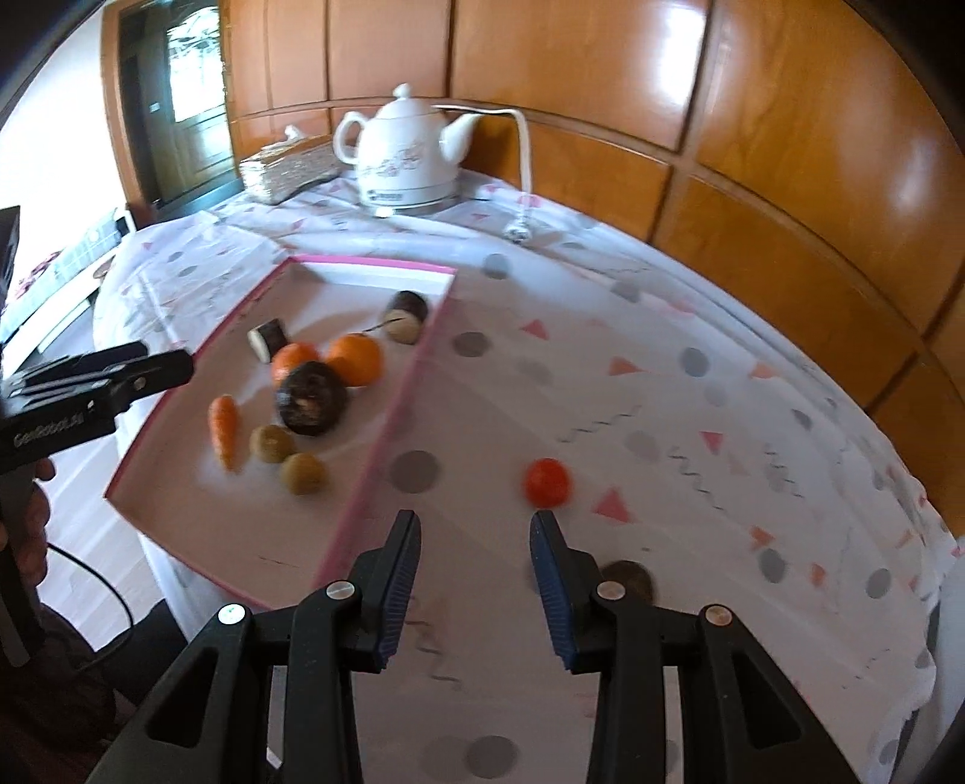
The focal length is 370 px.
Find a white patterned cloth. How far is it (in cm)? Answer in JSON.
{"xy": [718, 461], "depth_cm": 25.2}
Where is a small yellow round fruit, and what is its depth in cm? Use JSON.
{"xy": [303, 472], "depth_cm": 19.4}
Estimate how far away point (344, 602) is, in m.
0.072
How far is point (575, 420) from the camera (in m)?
0.262
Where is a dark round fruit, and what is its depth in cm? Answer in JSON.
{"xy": [313, 395], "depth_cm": 21.1}
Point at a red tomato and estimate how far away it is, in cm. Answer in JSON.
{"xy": [547, 485], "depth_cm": 20.9}
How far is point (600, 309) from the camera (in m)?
0.332
